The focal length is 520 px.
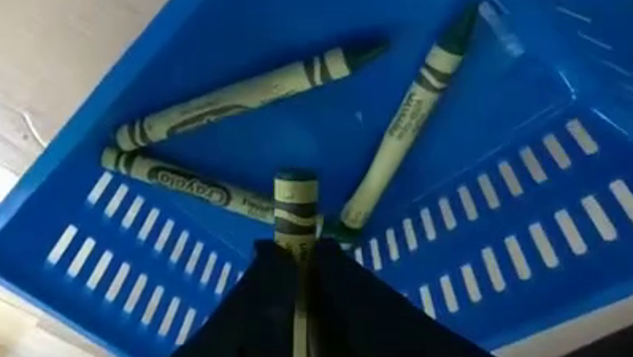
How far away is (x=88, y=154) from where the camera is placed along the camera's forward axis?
0.159m

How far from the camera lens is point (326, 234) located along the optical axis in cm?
18.4

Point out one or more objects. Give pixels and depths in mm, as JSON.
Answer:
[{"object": "blue basket", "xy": [533, 94], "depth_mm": 156}]

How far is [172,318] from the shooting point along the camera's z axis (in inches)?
6.56

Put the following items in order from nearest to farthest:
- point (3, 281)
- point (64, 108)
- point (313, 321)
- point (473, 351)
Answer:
point (473, 351) < point (313, 321) < point (3, 281) < point (64, 108)

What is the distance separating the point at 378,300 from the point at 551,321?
0.077 meters

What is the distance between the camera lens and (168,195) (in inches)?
7.15

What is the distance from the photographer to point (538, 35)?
0.473 feet

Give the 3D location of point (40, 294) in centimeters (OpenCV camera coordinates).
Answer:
(-7.8, 3.3, 13.8)

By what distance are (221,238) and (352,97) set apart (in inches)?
2.96

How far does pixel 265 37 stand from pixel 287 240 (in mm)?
71

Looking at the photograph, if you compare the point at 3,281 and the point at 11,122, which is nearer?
the point at 3,281

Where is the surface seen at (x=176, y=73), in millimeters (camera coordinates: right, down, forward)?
(-43, -32, 154)

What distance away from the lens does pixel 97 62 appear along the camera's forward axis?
0.514ft

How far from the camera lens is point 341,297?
78 mm

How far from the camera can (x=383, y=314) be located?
0.073m

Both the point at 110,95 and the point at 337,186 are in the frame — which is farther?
the point at 337,186

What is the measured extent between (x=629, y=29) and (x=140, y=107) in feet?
0.418
